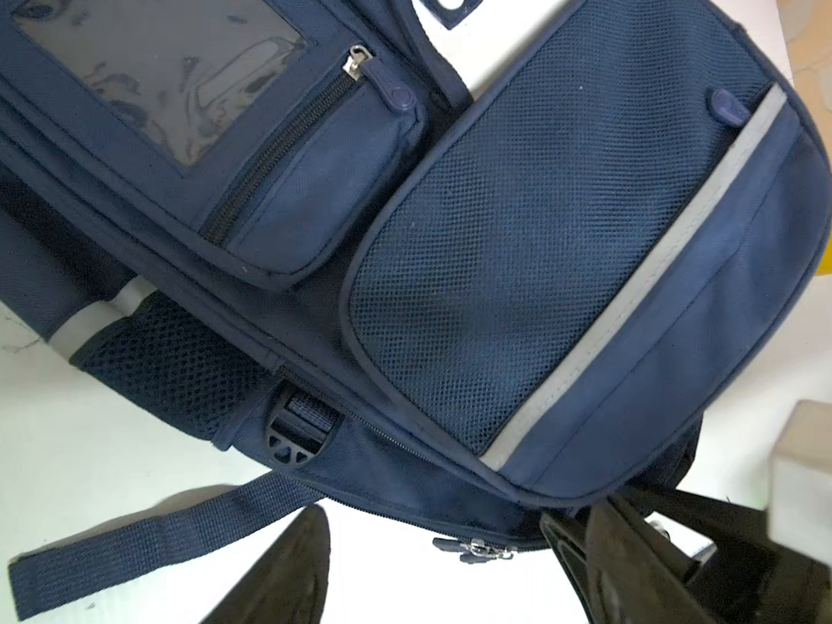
Input: Could you tell me how far to the left or right the backpack strap seen at (x=55, y=576) is from the fingers? No need to be exact.
Output: left by 18 cm
Input: how far to the bag seen at (x=459, y=306) from the fingertips
No need to be exact.
Output: about 8 cm
Input: In the direction the gripper is pointing, how far off is the backpack strap seen at (x=55, y=576)? No need to be exact.
Output: about 4 cm
Input: up or down in the picture so the gripper points at the backpack strap seen at (x=55, y=576)
Output: down
